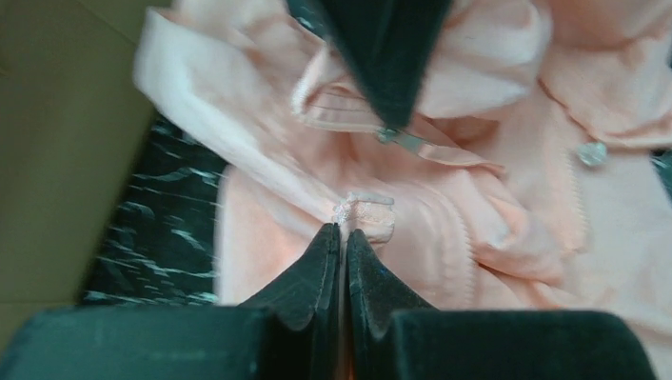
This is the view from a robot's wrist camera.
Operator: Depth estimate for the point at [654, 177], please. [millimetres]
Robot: About 228 millimetres.
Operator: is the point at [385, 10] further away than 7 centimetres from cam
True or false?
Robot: True.
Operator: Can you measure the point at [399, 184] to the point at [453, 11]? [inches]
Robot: About 3.7 inches.
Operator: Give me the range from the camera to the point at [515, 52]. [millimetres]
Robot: About 180 millimetres.
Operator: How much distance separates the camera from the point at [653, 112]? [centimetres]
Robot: About 22.1 centimetres.
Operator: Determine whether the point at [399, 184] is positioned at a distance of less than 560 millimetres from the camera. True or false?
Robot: True.
